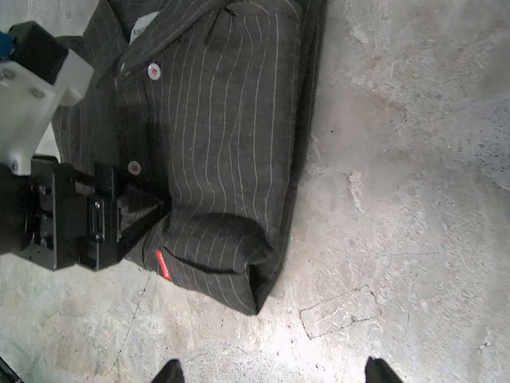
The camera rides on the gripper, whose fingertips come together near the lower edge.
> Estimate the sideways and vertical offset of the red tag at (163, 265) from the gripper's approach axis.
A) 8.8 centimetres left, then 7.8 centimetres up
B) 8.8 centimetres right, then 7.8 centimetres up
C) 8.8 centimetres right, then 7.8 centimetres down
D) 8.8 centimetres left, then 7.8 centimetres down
D) 8.8 centimetres left, then 7.8 centimetres down
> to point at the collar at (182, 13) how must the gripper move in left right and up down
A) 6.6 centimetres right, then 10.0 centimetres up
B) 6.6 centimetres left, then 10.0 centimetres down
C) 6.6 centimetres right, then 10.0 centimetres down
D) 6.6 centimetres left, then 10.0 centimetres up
D) 6.6 centimetres left, then 10.0 centimetres up
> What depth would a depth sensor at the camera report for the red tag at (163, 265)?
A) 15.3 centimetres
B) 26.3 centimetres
B) 26.3 centimetres
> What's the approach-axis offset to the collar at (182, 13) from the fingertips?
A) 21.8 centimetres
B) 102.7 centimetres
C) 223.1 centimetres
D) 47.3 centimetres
A) 21.8 centimetres
